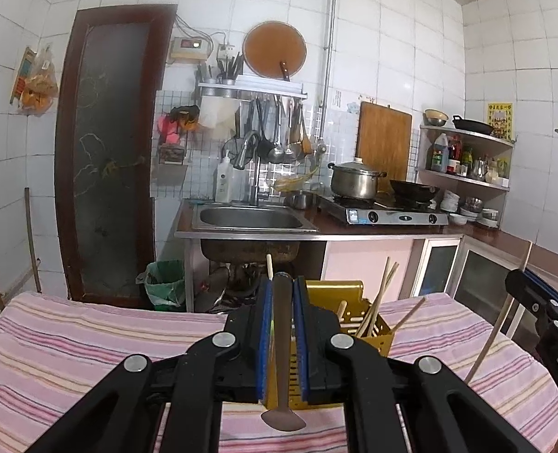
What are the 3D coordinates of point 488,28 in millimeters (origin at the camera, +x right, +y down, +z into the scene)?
(1747, -1628, 1431)

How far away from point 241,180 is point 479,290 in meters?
1.522

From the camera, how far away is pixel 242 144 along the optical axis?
1.422m

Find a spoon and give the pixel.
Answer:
[282,384]

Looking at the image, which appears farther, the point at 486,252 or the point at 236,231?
the point at 486,252

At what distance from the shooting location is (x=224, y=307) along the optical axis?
1.397m

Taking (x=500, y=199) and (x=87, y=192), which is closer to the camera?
(x=87, y=192)

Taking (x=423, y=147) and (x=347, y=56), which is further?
(x=423, y=147)

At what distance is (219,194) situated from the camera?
4.989 ft

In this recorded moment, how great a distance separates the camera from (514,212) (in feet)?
4.970

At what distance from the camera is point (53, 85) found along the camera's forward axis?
1.083m

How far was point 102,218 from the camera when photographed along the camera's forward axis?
57.32 inches

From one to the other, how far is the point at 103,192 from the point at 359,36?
1.877 m

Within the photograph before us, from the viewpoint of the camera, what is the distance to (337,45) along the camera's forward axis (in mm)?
1495

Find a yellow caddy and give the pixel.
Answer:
(367,331)

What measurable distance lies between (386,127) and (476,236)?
3.007 ft

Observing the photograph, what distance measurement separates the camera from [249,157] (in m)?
1.460

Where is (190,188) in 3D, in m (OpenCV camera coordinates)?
(-0.492, -0.207, 1.519)
